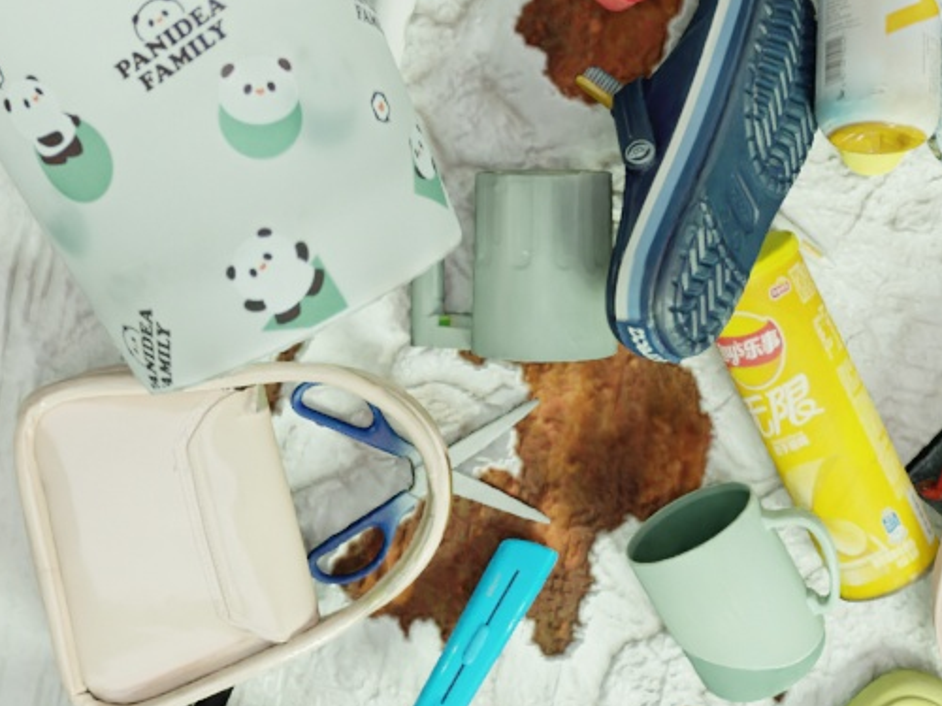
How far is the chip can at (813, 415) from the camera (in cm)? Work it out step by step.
Edge pixels: (752, 269), (900, 590)
Physical size parallel to the image plane ≈ 20.5 cm
Apparent size = sqrt((900 - 752)^2 + (590 - 269)^2) = 353 px
Focal length ≈ 1730 px
Distance = focal length * physical size / apparent size = 1730 * 20.5 / 353 = 100.5 cm
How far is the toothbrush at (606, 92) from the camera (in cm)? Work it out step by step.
Edge pixels: (582, 70), (826, 258)
Physical size parallel to the image plane ≈ 18.0 cm
Apparent size = sqrt((826 - 582)^2 + (258 - 70)^2) = 308 px
Distance = focal length * physical size / apparent size = 1730 * 18.0 / 308 = 101.1 cm
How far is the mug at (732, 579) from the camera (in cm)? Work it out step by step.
Edge pixels: (687, 493), (807, 673)
Physical size parallel to the image plane ≈ 12.5 cm
Apparent size = sqrt((807 - 687)^2 + (673 - 493)^2) = 216 px
Distance = focal length * physical size / apparent size = 1730 * 12.5 / 216 = 100.1 cm
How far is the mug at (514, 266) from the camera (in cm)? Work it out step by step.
Edge pixels: (412, 282), (607, 282)
Physical size parallel to the image plane ≈ 11.1 cm
Apparent size = 607 - 412 = 195 px
Distance = focal length * physical size / apparent size = 1730 * 11.1 / 195 = 98.5 cm
